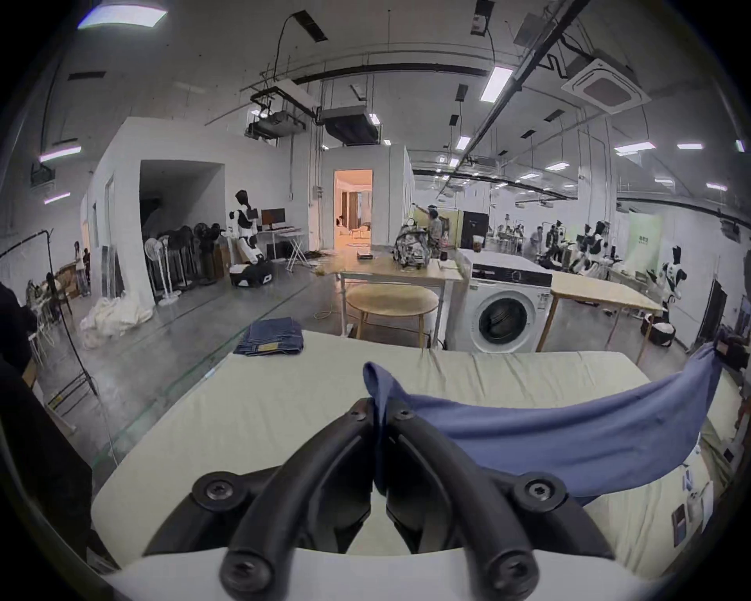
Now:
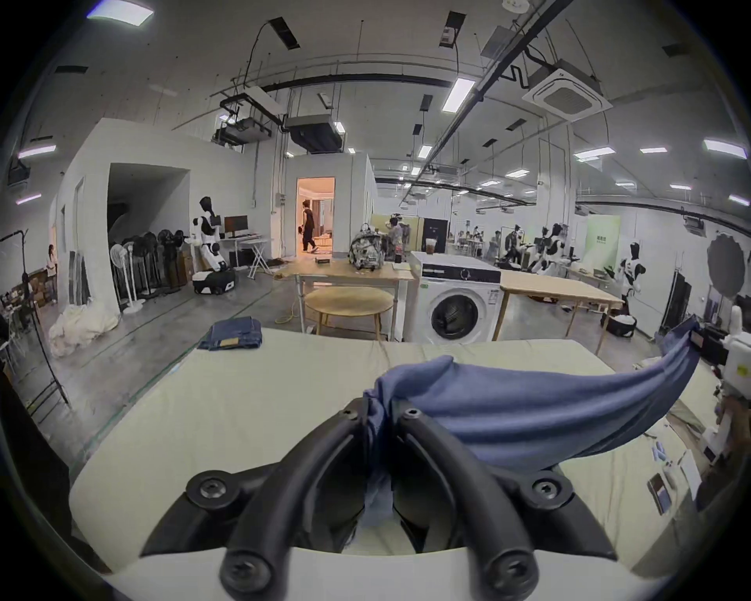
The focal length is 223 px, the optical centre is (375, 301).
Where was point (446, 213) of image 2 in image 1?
[485, 206]
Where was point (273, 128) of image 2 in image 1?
[307, 121]
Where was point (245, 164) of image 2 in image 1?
[280, 157]
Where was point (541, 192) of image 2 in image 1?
[582, 187]
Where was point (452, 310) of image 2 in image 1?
[498, 312]
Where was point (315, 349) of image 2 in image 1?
[361, 357]
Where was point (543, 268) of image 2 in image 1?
[586, 268]
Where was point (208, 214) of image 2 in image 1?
[244, 207]
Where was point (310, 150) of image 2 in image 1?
[346, 142]
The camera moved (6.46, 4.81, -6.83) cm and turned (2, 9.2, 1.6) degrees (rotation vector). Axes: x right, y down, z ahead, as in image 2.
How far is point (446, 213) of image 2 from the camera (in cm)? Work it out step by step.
Match in image 1: (485, 206)
Lens distortion: too large to triangulate
Depth ≈ 740.2 cm
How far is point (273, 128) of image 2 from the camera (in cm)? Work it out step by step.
Match in image 1: (307, 121)
Lens distortion: too large to triangulate
Depth ≈ 434.8 cm
